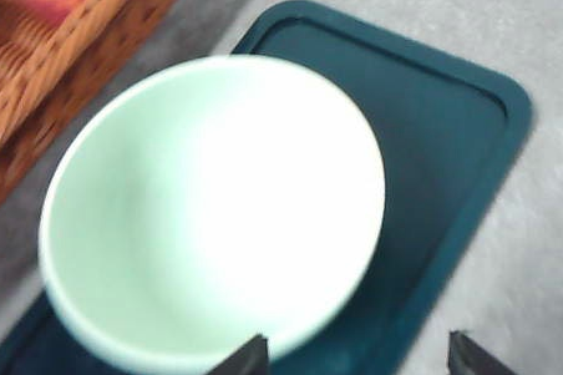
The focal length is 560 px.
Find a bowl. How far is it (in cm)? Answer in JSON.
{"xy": [213, 214], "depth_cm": 26.8}
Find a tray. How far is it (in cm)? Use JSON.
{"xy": [449, 118], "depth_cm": 28.5}
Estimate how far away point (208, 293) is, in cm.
25.7
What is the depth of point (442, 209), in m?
0.27
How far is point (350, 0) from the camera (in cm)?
32.6
